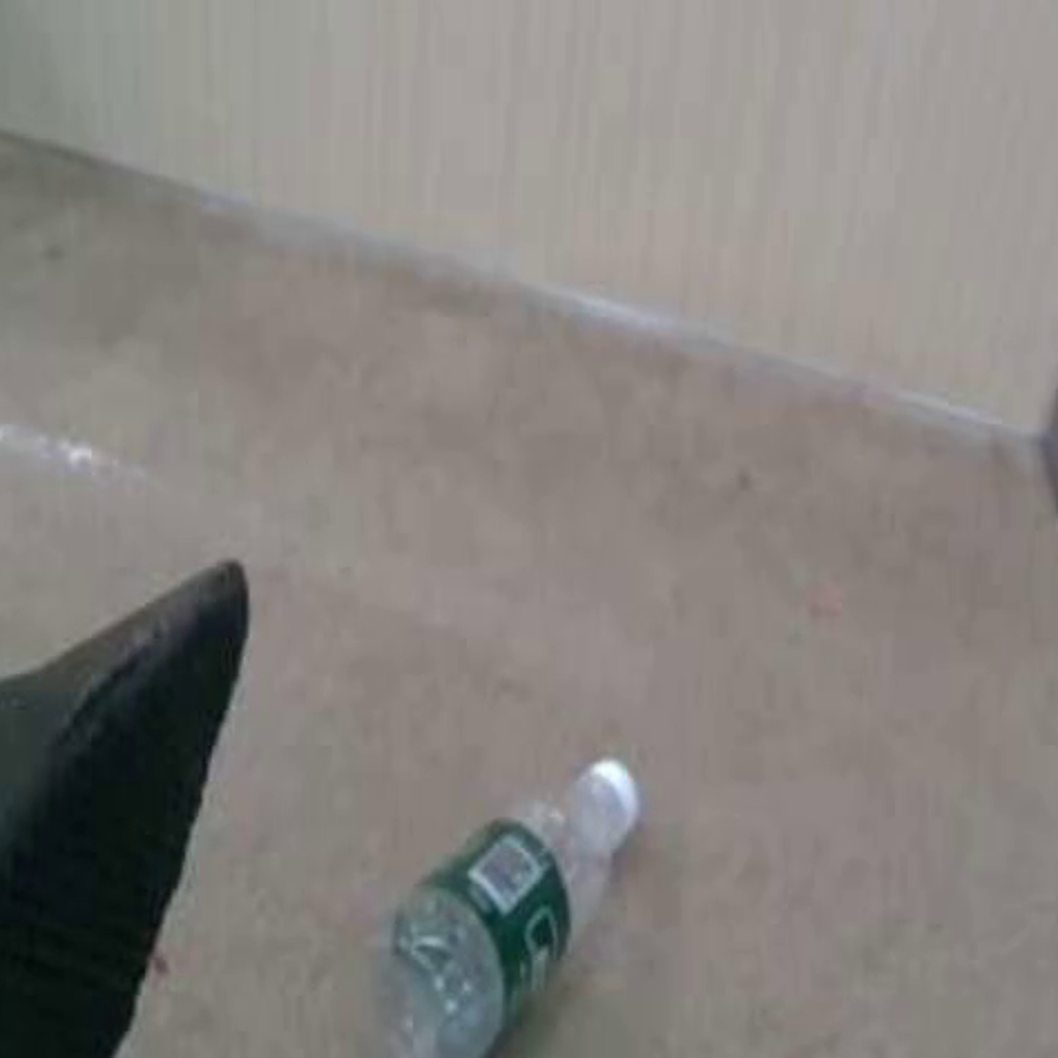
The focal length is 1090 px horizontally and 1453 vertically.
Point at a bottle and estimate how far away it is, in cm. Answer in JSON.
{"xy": [483, 927], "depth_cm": 42.9}
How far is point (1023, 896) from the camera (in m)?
0.59
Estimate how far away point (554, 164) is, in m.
1.05
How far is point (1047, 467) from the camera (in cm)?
100.3
